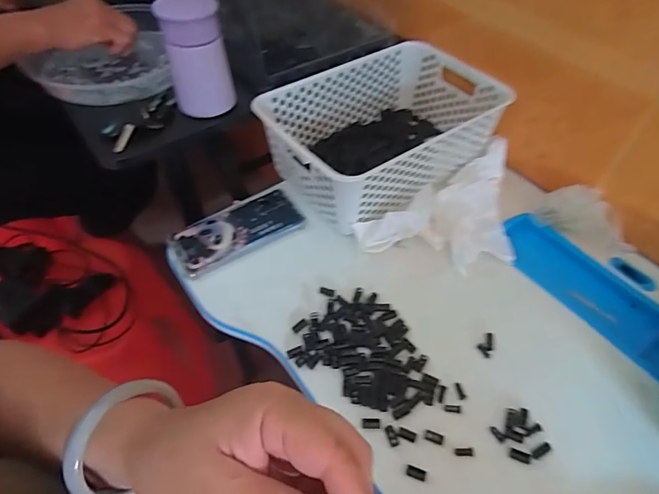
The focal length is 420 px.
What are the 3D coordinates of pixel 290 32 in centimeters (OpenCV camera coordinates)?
(-6.5, -35.8, 70.1)

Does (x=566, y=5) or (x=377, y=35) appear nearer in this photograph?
(x=566, y=5)

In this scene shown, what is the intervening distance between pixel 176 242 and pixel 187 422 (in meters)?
0.37

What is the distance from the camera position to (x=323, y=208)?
54.4cm

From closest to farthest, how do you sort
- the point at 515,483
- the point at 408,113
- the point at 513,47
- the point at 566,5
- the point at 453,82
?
the point at 515,483, the point at 566,5, the point at 513,47, the point at 453,82, the point at 408,113

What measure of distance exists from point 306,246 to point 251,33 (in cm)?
38.0

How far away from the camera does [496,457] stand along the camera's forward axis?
1.258ft

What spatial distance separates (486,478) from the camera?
1.225 ft

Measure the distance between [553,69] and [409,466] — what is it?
1.647 feet

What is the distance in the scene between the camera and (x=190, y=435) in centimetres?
19.5

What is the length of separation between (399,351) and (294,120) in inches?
14.50

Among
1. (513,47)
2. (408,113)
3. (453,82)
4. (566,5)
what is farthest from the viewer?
(408,113)

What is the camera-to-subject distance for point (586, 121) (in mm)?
526

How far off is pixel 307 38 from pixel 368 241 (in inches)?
15.32

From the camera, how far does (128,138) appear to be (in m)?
0.52

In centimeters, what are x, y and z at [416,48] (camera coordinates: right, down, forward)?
(14.0, -31.7, 66.7)

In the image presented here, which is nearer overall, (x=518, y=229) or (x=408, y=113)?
(x=518, y=229)

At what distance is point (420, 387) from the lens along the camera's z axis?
1.385 ft

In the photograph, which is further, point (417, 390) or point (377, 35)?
point (377, 35)

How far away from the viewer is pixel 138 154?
1.707 ft

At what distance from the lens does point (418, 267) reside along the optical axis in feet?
1.69

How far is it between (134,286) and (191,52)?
1.360 ft

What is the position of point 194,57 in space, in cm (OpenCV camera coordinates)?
(-16.2, -22.9, 51.3)
